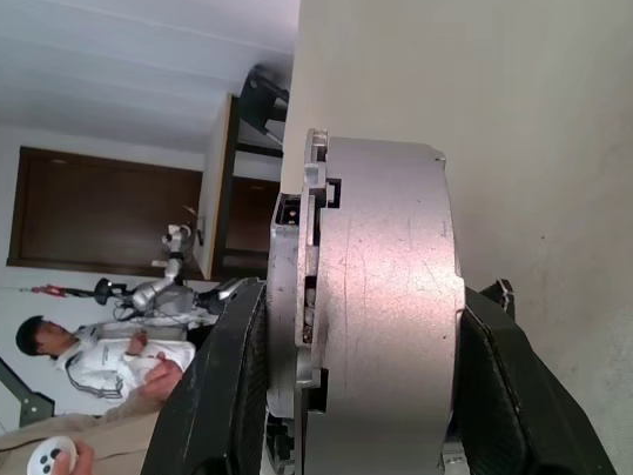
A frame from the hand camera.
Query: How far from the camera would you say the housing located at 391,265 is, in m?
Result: The camera is 0.082 m from the housing located at 391,265.
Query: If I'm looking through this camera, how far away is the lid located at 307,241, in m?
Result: 0.085 m.
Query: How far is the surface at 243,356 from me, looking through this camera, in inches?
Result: It's about 2.8 in away.
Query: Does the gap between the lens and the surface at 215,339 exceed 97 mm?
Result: No.
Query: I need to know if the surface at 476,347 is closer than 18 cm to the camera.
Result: Yes.
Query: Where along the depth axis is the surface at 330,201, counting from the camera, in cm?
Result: Roughly 8.8 cm from the viewpoint.
